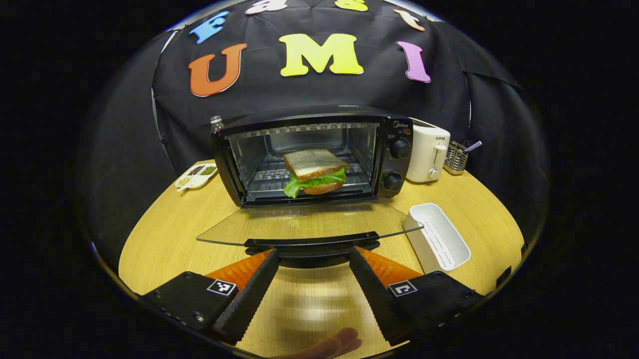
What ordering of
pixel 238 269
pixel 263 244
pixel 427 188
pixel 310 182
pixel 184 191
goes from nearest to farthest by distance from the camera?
pixel 238 269
pixel 263 244
pixel 310 182
pixel 427 188
pixel 184 191

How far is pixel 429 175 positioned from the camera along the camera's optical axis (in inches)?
11.99

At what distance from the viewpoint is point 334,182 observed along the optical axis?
257mm

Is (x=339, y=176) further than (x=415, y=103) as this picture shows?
No

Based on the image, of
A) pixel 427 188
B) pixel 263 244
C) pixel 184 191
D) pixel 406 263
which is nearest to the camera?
pixel 263 244

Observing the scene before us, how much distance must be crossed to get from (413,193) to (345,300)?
0.27 metres

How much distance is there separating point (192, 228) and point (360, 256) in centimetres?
32.6

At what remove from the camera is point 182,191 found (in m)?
0.37

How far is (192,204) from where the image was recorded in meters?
0.31

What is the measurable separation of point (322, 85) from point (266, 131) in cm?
43.9

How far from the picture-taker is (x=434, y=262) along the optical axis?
13.4 cm

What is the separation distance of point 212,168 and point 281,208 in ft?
1.11

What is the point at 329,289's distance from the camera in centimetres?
15.8

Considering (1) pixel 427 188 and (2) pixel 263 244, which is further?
(1) pixel 427 188

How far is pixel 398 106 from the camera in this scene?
523 mm

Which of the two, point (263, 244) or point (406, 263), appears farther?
point (406, 263)

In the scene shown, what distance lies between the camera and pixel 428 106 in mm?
514

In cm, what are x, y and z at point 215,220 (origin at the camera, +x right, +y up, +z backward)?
(-20.9, -8.5, -27.1)

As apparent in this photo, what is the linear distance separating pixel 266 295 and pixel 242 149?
10.82 inches

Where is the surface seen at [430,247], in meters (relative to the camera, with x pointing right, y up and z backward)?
(0.142, -0.091, -0.149)

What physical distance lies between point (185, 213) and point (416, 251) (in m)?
0.48

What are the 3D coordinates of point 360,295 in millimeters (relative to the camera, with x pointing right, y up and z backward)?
(53, -158, -144)

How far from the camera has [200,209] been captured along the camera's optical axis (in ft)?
0.98
